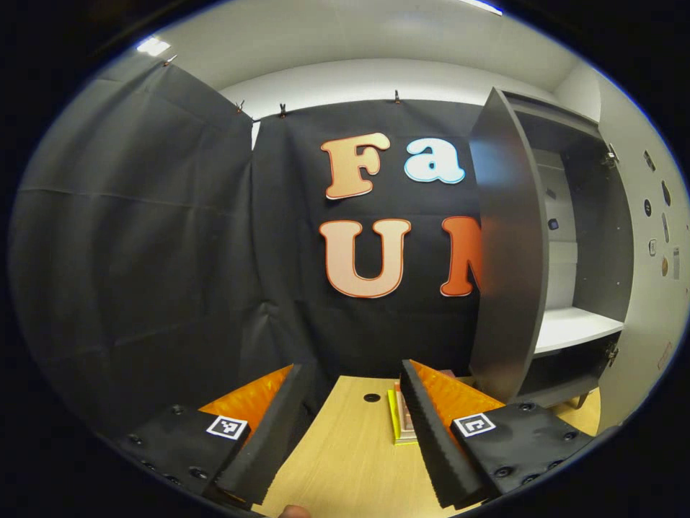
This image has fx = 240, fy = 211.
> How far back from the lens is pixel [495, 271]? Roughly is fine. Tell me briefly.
19 inches from the camera.
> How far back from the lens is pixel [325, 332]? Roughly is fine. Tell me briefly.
35 inches from the camera.
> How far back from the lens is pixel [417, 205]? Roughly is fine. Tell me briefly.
30 inches from the camera.
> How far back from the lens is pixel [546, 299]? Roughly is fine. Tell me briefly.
12 inches from the camera.
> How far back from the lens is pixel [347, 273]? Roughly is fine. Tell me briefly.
34 inches from the camera.
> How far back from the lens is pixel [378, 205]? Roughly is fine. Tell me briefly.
32 inches from the camera.
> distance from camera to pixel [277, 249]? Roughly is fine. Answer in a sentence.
Its depth is about 35 inches.
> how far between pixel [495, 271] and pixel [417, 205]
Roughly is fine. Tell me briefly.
About 16 inches.
